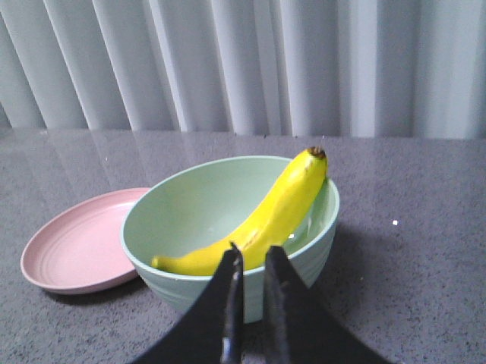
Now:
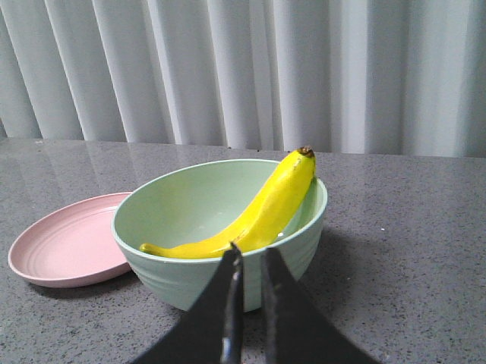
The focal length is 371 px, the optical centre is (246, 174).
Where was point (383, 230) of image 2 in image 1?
[395, 223]
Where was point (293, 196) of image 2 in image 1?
[304, 198]
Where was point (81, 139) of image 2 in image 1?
[85, 127]
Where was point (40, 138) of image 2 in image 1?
[44, 127]
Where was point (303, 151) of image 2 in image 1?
[314, 152]
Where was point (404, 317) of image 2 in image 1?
[419, 320]
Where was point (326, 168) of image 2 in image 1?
[335, 155]
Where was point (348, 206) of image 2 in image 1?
[359, 197]
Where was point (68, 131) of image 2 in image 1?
[71, 118]
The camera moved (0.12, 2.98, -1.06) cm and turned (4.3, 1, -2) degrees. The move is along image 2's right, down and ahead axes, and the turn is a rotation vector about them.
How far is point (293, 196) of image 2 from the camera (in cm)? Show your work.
In image 1: (304, 198)
Lens distortion: small
Without the rotation = (304, 198) rotated by (-4.3, -1, 2) degrees = (296, 228)
Shift in y = 228 - 196 = 32 px
Pixels from centre = 228 - 174 = 54 px
Depth = (focal length * move down - pixels from centre * move ahead) / shift = (371 * 2.98 - 54 * (-1.06)) / 32 = (1105.58 - (-57.24)) / 32 = 1162.82 / 32 = 36.3 cm
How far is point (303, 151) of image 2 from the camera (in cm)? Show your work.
In image 1: (314, 152)
Lens distortion: small
Without the rotation = (314, 152) rotated by (-4.3, -1, 2) degrees = (307, 182)
Shift in y = 182 - 151 = 31 px
Pixels from centre = 182 - 174 = 8 px
Depth = (focal length * move down - pixels from centre * move ahead) / shift = (371 * 2.98 - 8 * (-1.06)) / 31 = (1105.58 - (-8.48)) / 31 = 1114.06 / 31 = 35.9 cm
